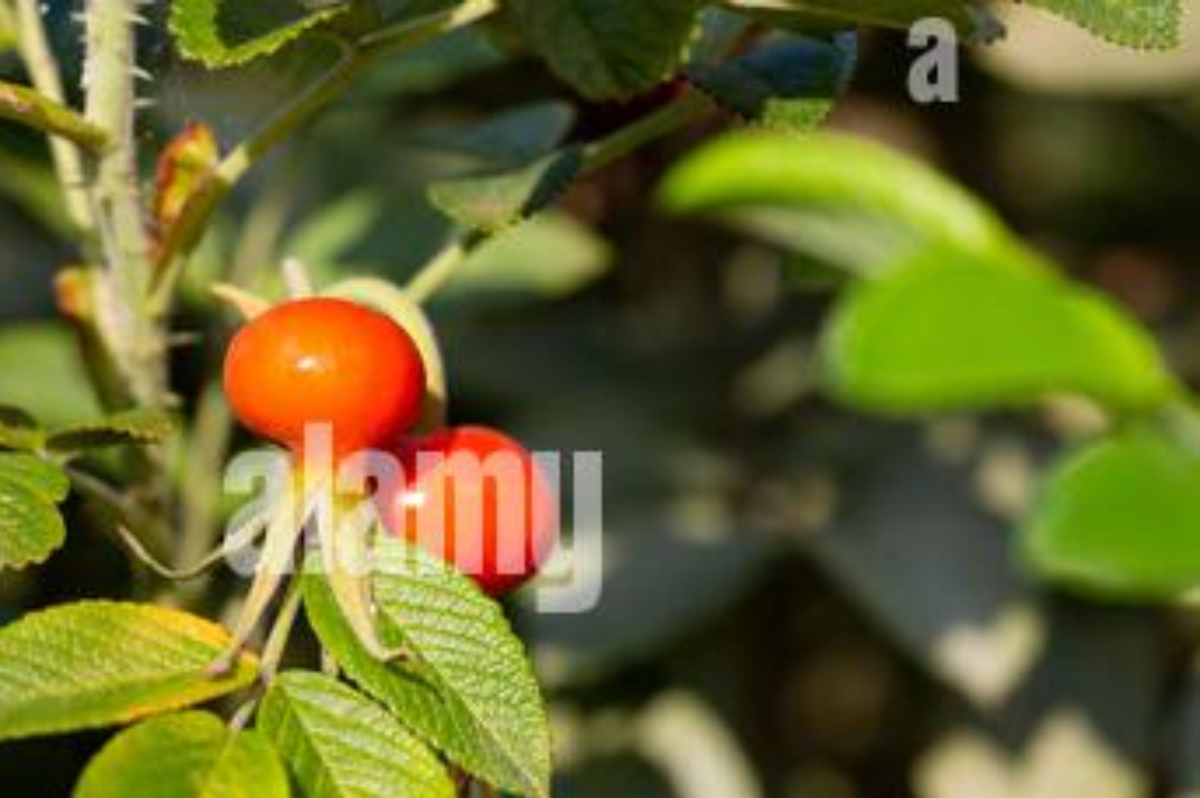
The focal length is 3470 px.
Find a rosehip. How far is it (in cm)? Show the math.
Position in the image: (474, 505)
Opposite edges: (393, 453), (547, 551)
Size in the image = √((547 − 393)² + (551 − 453)²) = 183 px
Real size ≈ 1.2 cm
Distance = focal length × real size ÷ size in the image = 3470 × 1.2 ÷ 183 = 22.8 cm
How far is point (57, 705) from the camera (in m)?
0.208
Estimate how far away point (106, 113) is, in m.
0.238
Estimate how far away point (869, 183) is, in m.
0.295
